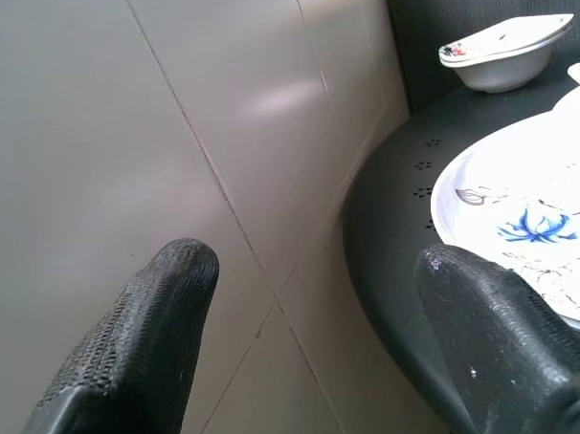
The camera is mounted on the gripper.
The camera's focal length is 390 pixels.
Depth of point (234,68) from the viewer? It's roughly 25.7 centimetres from the lens.
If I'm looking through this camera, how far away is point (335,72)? About 41.1 centimetres.
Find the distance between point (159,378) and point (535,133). Close to 31.4 centimetres.
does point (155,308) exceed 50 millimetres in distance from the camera yes
